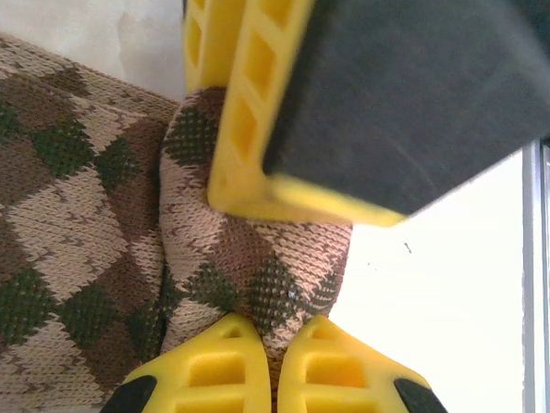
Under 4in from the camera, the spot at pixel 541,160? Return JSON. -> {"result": false}
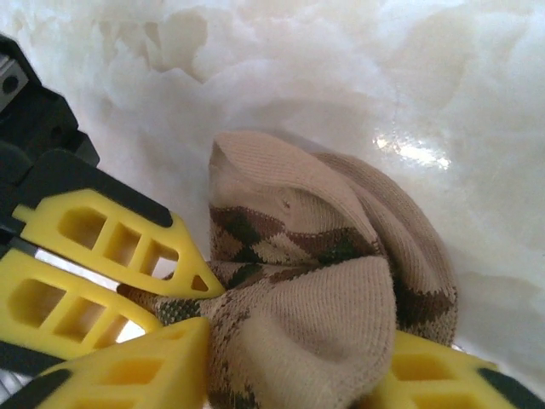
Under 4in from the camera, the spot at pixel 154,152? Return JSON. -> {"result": false}
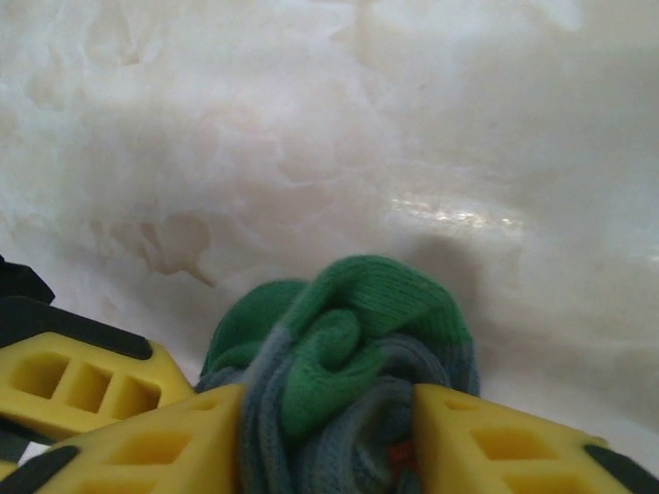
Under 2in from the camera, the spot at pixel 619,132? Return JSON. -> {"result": false}
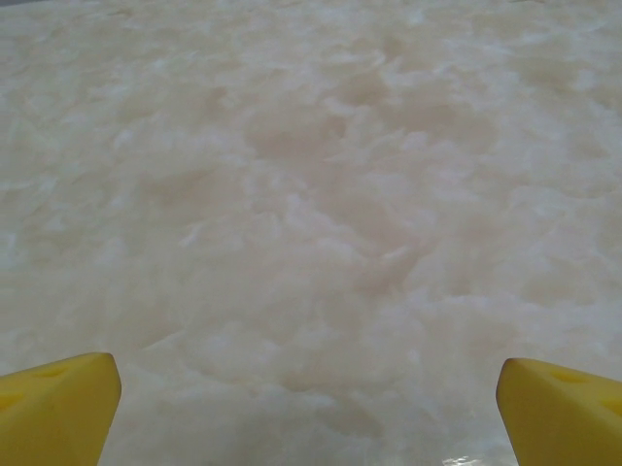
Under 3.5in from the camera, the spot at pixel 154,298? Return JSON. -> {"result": false}
